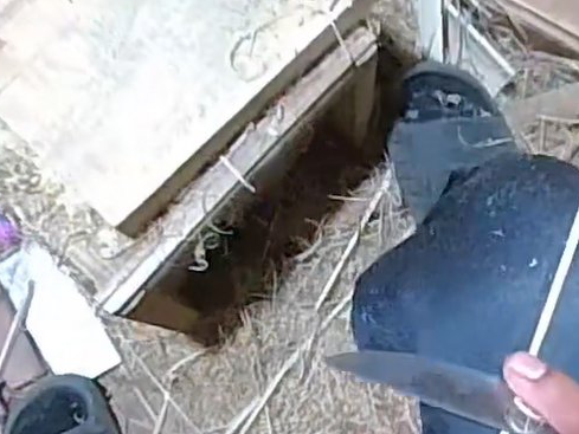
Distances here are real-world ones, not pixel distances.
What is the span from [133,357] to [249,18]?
396mm

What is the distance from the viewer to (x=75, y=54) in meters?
0.56

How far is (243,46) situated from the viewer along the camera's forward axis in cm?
54.8

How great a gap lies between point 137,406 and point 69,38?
393mm

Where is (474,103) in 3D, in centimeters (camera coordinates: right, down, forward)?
(18.4, -11.1, 71.9)

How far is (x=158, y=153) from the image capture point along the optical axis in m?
0.53

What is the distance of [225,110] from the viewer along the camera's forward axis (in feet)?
1.78

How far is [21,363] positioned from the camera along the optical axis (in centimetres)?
80.6

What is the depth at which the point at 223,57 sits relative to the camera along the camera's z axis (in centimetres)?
54.8

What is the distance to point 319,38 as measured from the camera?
0.55m

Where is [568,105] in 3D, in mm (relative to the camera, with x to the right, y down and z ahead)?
(305, -120, 782)

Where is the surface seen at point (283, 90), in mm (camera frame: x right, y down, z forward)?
(-2, -93, 561)

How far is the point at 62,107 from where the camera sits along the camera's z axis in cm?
54.6

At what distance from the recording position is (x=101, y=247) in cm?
56.7

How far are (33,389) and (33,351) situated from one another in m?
0.04

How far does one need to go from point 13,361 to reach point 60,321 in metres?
0.06
